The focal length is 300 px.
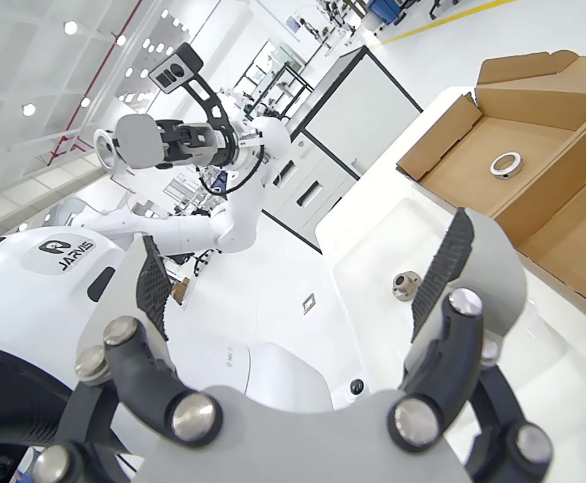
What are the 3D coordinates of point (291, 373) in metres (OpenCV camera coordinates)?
(-0.007, 0.239, 0.546)

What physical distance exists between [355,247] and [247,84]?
5.79m

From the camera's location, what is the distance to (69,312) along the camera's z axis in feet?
1.16

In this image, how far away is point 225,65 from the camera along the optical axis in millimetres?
5468

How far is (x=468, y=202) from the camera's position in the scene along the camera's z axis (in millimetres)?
503

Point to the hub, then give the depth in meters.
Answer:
[406,283], 0.496 meters

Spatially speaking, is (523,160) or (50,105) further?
(50,105)

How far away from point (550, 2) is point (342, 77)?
79.82 inches

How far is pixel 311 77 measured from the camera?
5.21 metres

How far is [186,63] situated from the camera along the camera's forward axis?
0.35 metres

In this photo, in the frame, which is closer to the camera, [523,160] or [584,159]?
[584,159]

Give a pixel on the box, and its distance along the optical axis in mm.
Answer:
(574, 195), 356 mm

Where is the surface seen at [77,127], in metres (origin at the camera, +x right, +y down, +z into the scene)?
(-4.183, -2.190, 5.623)

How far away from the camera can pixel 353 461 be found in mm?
55

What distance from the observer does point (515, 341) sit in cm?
33.3

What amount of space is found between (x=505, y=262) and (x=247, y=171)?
445mm

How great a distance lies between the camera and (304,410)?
1.632 ft

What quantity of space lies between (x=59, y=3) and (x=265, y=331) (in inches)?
198.46

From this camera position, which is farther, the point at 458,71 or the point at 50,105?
the point at 50,105
